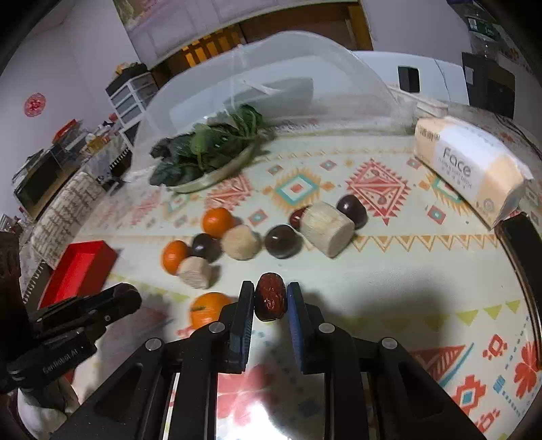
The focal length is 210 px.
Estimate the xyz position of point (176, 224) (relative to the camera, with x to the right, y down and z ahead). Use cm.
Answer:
(-12.1, -1.3, 25.8)

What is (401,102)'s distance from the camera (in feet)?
0.696

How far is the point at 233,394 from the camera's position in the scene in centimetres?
11.0

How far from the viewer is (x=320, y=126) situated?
296mm

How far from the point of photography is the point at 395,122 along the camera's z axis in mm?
228

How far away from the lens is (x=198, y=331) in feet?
0.241

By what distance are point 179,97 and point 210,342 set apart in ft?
1.796

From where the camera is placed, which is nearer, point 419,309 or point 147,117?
point 419,309

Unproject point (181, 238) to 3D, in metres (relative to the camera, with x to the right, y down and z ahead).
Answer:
(-0.104, 0.005, 0.235)

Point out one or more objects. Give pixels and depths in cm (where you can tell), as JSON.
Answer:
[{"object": "tabletop", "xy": [406, 270], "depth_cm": 13.0}, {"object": "tissue pack", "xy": [475, 165]}, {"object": "wrinkled red date", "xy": [269, 301], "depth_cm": 11.1}]

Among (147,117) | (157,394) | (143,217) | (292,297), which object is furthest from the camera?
(147,117)

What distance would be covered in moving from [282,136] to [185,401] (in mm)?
365

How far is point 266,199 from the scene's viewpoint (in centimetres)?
23.2

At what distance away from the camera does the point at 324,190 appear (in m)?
0.213

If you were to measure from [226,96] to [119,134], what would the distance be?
1445 millimetres

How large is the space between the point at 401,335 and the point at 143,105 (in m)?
1.663

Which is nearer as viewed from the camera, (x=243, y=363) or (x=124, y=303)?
(x=243, y=363)

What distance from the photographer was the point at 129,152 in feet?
4.388
